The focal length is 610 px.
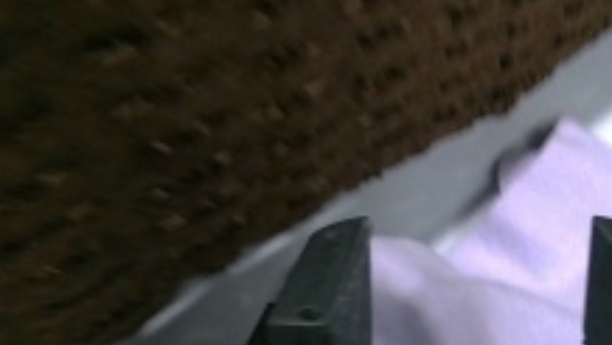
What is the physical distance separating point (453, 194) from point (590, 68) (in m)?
0.078

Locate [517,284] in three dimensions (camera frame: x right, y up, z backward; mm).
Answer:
(60, -32, -164)

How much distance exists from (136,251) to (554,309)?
10.6 cm

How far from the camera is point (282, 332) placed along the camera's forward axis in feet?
0.238

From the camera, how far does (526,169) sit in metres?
0.182

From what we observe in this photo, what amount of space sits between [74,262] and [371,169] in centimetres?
8.4

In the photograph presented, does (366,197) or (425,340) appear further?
(366,197)

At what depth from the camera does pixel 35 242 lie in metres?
0.120

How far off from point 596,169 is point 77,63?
0.148 m

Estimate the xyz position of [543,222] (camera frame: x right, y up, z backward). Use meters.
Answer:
(0.070, -0.015, -0.172)

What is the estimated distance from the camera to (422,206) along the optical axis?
18.3cm

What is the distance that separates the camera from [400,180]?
0.188m

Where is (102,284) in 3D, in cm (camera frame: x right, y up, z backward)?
(-4.3, -2.5, -14.0)

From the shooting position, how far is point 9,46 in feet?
0.305

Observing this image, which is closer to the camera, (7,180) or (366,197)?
(7,180)

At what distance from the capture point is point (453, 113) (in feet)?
0.603

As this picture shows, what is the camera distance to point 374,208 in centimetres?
18.4

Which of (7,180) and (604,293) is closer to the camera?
(604,293)

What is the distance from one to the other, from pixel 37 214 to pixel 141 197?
0.019m

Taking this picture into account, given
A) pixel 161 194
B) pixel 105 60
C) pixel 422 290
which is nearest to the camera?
pixel 105 60

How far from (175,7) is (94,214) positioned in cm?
4.4

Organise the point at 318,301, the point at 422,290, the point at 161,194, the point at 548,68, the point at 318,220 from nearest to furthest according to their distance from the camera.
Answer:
the point at 318,301 → the point at 161,194 → the point at 422,290 → the point at 318,220 → the point at 548,68

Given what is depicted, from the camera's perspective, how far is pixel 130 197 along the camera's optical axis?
12.7 centimetres
